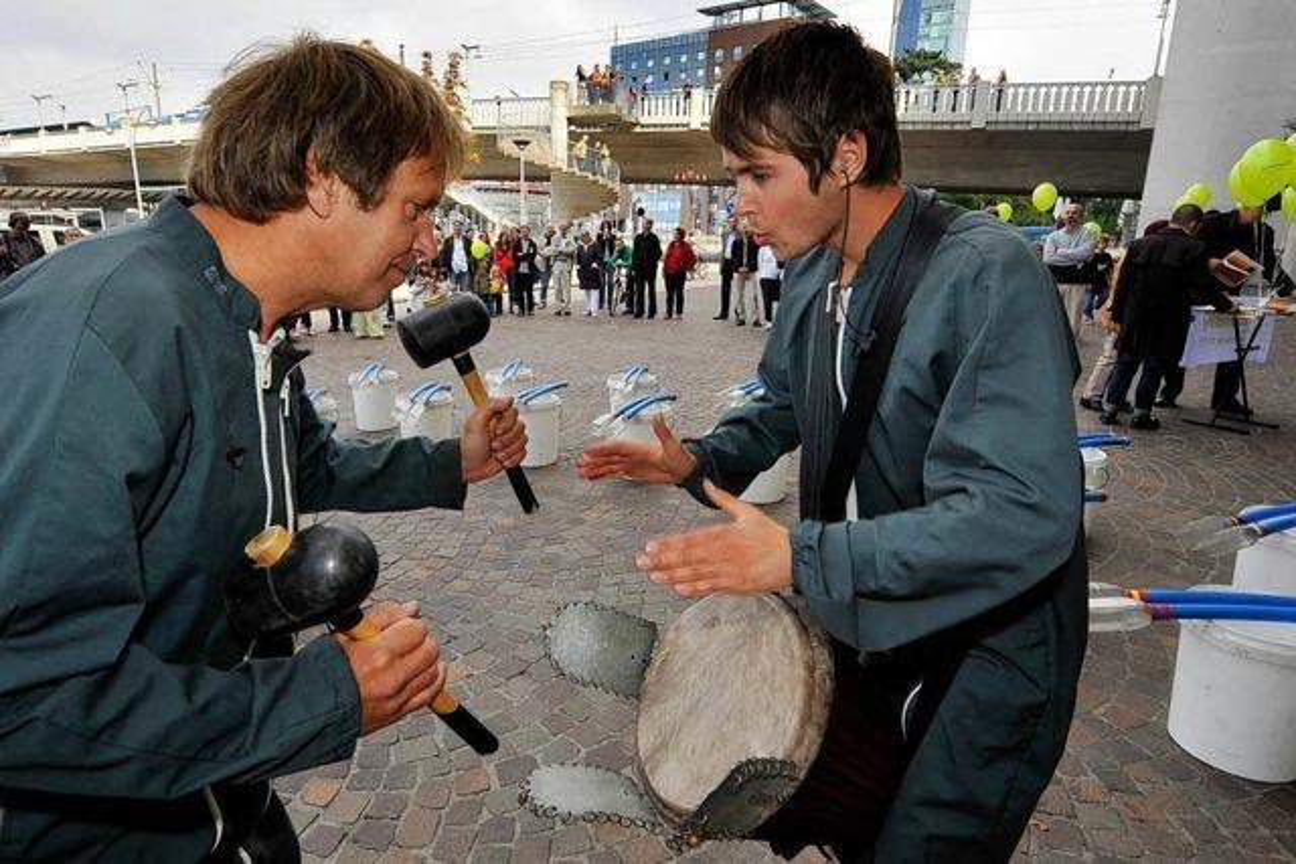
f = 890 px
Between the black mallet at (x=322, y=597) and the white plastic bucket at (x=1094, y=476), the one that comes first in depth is the black mallet.
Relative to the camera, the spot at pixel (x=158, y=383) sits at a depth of 36 in.
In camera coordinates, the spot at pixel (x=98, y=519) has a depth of 34 in.
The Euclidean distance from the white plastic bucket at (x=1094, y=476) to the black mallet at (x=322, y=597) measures 110 in.
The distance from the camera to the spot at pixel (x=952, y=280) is 43 in.
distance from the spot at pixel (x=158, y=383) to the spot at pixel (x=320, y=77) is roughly 17 in
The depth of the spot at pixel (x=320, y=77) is 43 in.
